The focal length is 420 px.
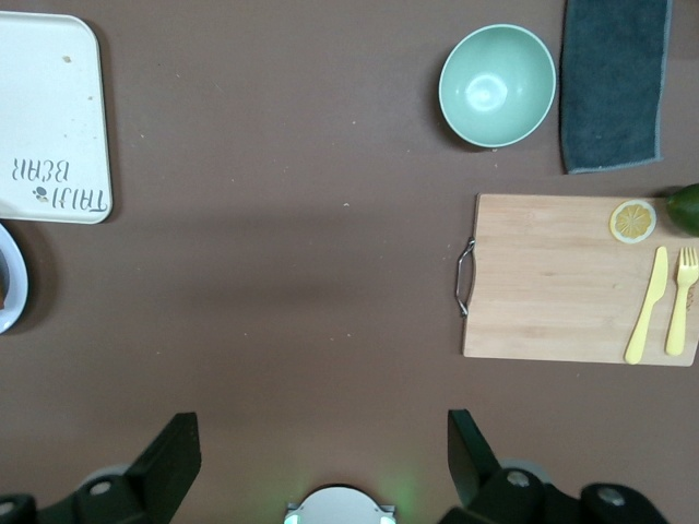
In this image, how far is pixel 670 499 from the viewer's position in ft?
2.20

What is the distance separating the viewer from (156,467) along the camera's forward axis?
0.12 metres

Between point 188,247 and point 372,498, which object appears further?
point 372,498

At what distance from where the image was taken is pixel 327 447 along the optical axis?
679 millimetres

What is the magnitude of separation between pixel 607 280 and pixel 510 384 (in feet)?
0.67

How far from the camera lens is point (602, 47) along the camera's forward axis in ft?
1.69

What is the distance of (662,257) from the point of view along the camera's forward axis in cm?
56.6

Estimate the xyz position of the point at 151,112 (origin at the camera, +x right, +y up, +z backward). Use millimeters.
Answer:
(-268, 202, -561)

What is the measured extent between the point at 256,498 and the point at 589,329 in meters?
0.60

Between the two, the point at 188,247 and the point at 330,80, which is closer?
the point at 330,80

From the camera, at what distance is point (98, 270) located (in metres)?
0.62

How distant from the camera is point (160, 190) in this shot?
0.59 m

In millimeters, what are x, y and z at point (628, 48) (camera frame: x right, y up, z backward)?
(339, 264, -513)

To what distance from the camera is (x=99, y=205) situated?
0.59m

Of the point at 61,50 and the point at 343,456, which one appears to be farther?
the point at 343,456

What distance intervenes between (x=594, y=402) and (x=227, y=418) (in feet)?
1.87

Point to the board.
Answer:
(567, 278)

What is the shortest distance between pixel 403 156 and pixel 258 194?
204mm
